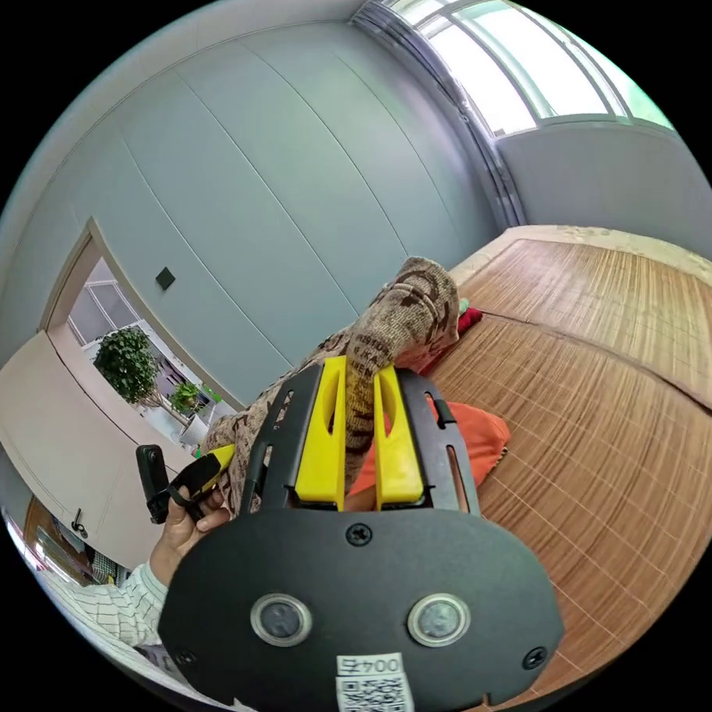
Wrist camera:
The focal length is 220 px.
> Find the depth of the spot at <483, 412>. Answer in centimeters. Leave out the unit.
34.8
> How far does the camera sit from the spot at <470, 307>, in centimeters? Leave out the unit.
62.6
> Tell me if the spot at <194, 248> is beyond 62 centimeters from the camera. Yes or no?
yes
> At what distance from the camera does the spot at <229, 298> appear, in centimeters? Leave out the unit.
114.7
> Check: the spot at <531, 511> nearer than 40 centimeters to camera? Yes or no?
yes
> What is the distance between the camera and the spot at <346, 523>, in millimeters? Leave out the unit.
45
